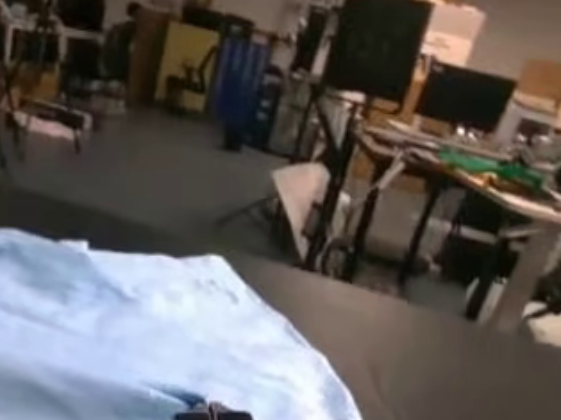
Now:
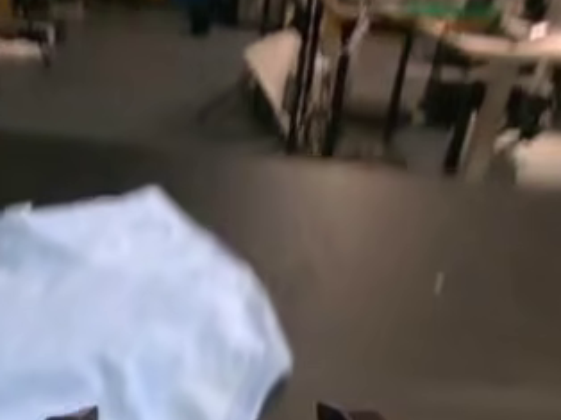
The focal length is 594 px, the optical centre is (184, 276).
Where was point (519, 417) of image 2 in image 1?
out of view
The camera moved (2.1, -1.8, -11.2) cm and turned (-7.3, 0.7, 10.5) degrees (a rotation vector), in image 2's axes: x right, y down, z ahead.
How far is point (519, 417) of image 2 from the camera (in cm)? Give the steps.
In image 1: out of view, so can't triangulate
Depth: about 39.0 cm
